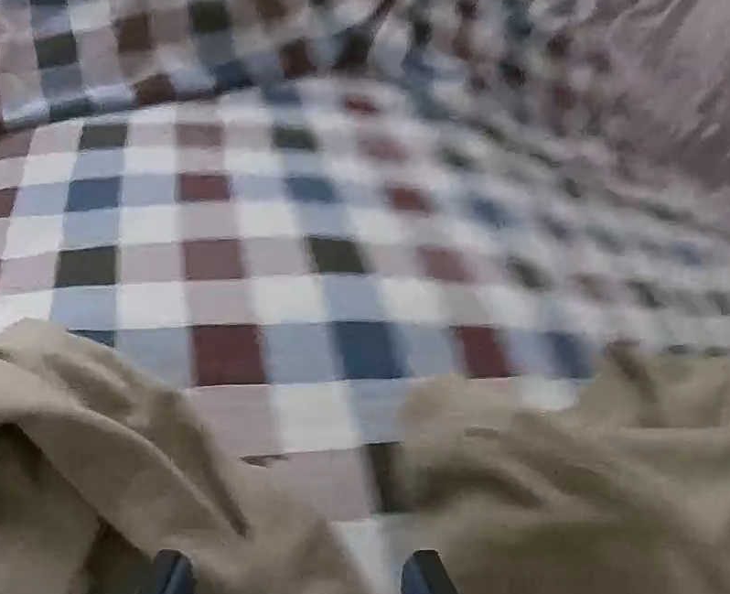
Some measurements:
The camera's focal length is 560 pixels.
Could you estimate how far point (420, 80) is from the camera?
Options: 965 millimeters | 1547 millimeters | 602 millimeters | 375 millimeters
375 millimeters
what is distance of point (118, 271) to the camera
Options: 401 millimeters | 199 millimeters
199 millimeters
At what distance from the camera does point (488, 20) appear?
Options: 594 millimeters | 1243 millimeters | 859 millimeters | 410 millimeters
410 millimeters
